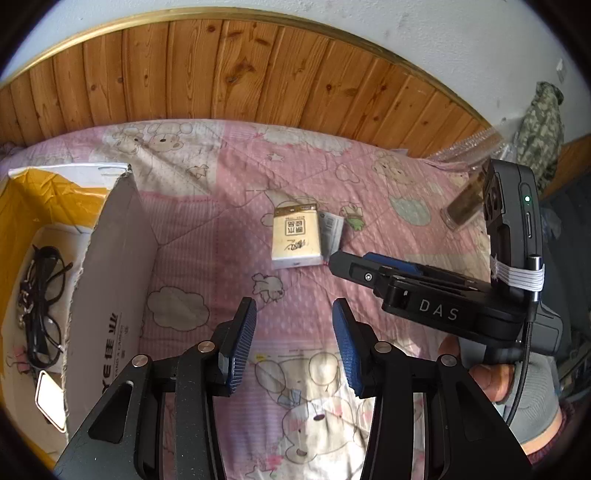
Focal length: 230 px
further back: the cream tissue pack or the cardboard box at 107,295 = The cream tissue pack.
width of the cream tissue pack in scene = 52 millimetres.
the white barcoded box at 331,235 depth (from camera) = 280 millimetres.
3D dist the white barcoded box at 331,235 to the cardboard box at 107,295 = 244 millimetres.
